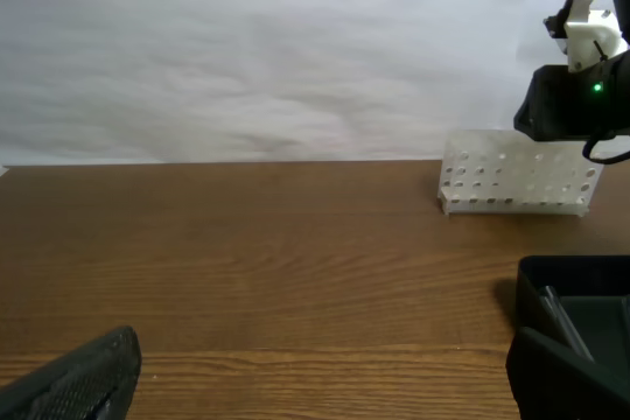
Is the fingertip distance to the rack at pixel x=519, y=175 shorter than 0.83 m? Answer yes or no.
yes
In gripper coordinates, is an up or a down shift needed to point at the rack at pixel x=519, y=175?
down
